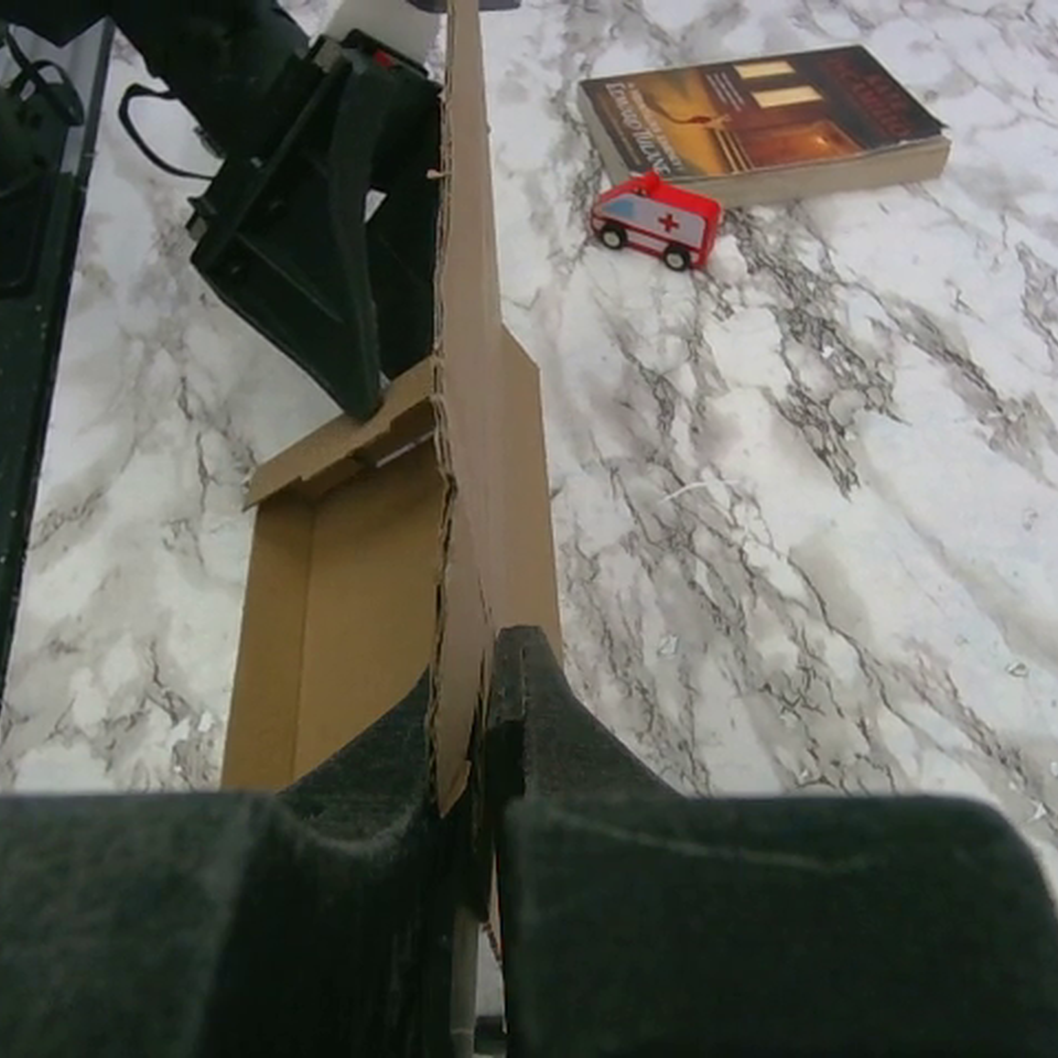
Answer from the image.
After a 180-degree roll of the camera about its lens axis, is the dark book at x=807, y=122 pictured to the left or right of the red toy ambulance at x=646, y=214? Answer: left
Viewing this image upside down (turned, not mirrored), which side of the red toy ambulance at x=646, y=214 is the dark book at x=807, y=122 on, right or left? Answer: left
